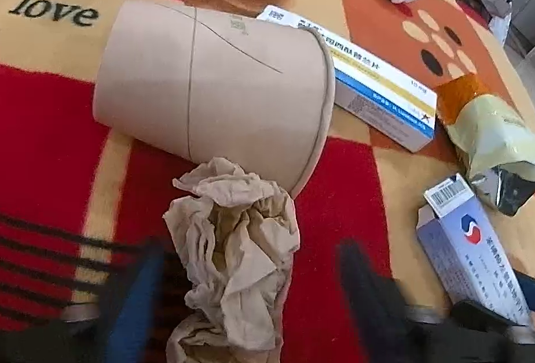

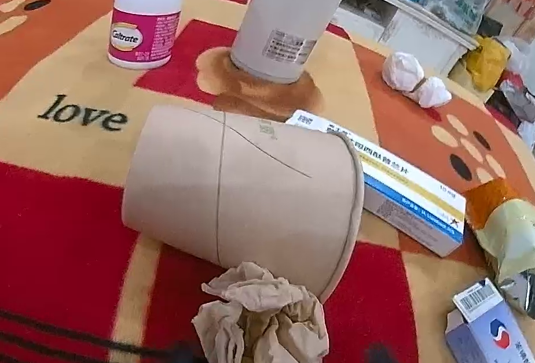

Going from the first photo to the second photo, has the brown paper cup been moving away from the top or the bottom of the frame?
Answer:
the top
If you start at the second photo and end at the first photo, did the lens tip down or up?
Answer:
down
